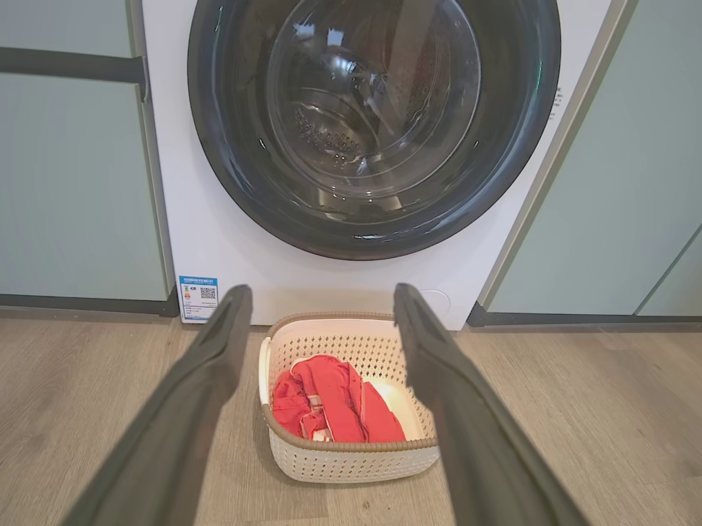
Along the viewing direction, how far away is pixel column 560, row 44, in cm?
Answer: The depth is 46.0 centimetres.
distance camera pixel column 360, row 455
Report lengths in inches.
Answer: 18.0 inches, roughly.
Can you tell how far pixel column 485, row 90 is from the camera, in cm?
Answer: Somewhere near 49.8 centimetres.
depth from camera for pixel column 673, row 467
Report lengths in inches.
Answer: Roughly 25.8 inches.
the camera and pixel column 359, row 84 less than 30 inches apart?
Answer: Yes.
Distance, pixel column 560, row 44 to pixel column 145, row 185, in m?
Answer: Roughly 0.610 metres in a straight line.
